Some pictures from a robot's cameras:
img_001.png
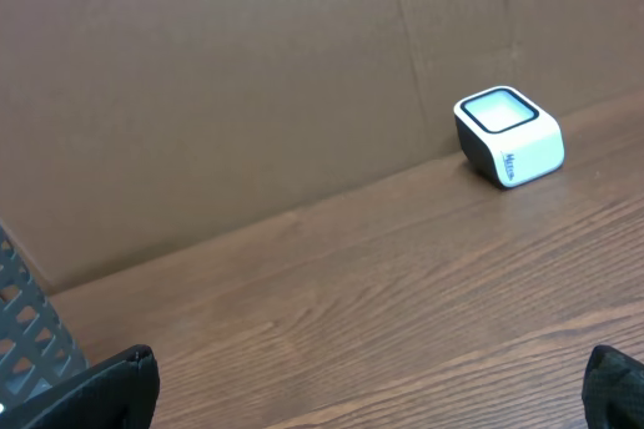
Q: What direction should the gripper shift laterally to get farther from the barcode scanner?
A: Left.
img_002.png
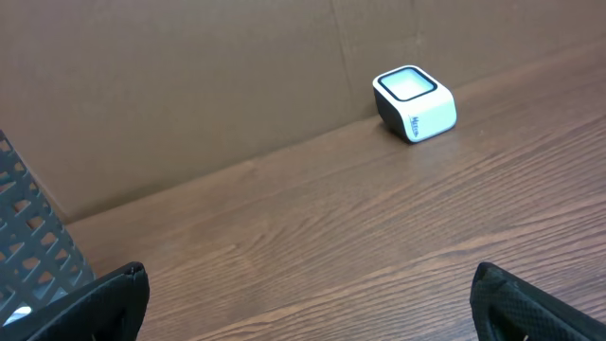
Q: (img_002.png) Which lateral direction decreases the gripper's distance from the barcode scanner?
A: Right.
